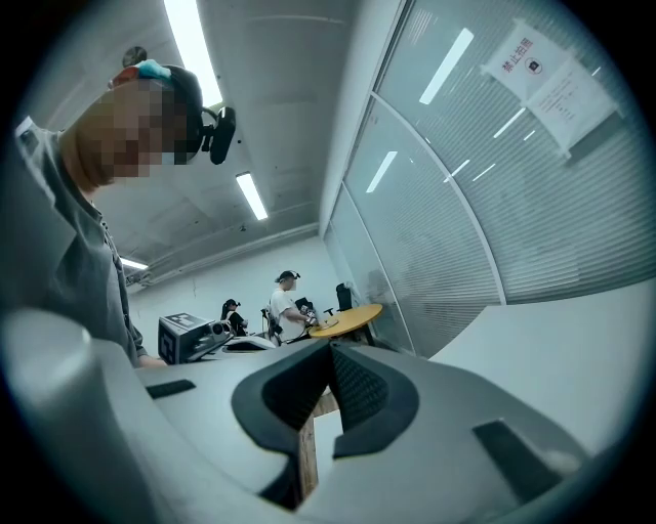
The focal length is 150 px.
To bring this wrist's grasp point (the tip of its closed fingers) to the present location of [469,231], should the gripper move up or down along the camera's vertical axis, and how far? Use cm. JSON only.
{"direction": "up", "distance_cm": 20.3}

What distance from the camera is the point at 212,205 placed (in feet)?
9.531

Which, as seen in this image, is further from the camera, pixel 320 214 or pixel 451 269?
pixel 320 214

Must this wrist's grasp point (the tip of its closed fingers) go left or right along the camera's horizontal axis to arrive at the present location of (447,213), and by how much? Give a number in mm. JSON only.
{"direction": "right", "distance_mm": 705}

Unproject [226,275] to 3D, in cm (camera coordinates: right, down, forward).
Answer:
(-264.2, 41.8, 357.4)

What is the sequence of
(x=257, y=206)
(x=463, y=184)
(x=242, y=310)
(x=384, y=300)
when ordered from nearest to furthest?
1. (x=463, y=184)
2. (x=384, y=300)
3. (x=257, y=206)
4. (x=242, y=310)

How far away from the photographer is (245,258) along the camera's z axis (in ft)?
12.302

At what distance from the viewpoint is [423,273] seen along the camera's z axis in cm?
110.5

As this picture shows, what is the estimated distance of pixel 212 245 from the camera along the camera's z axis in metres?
3.468

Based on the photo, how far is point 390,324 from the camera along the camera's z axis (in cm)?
191.0

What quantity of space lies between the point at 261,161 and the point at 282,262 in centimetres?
235.0

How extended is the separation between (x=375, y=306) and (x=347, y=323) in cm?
51.7

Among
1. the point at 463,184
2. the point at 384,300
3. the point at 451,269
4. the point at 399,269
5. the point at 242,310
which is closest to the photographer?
the point at 463,184

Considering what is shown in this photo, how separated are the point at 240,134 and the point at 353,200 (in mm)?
2034

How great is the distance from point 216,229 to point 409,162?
4.606 metres

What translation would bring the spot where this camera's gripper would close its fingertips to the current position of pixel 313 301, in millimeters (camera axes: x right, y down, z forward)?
(-365, 966, 3587)

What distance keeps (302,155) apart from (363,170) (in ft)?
6.068

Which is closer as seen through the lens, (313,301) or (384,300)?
(384,300)

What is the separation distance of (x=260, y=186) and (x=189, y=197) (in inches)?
60.05

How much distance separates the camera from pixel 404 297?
1.442 m

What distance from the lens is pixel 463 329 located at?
822 mm

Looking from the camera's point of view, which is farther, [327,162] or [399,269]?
[327,162]

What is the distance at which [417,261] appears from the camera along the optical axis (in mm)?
1132

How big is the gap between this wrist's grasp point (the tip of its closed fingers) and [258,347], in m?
0.148

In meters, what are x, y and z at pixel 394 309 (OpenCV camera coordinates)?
(0.773, 0.589, 1.699)

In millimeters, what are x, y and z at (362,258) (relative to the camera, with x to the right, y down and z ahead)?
(468, -18, 2105)

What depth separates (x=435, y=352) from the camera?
1157 mm
